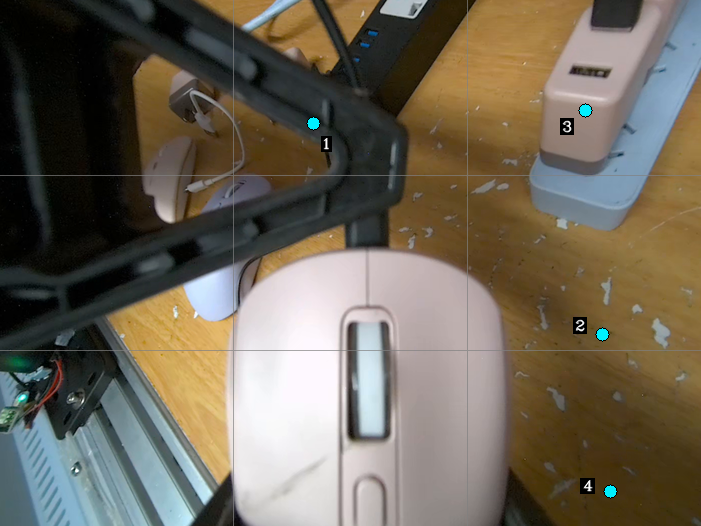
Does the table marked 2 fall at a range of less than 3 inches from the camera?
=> No.
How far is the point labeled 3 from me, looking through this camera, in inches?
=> About 4.7 inches.
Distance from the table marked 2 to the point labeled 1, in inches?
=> About 6.2 inches.
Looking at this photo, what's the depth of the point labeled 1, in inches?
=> About 2.5 inches.
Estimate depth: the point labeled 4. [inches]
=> About 5.2 inches.
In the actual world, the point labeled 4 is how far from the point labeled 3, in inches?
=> About 5.5 inches.
